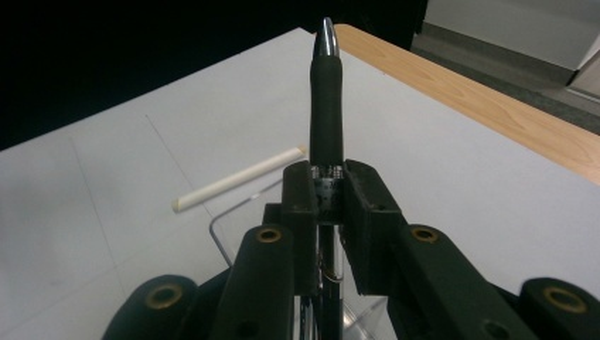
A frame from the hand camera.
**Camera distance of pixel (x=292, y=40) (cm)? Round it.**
51 cm

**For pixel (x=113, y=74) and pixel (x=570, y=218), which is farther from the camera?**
pixel (x=113, y=74)

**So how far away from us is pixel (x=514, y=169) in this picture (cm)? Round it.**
30 cm

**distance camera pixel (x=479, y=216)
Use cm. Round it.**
27 cm

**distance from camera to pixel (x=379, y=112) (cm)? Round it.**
38 cm

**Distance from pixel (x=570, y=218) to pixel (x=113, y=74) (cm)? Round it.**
63 cm

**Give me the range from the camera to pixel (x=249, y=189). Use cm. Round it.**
32 cm

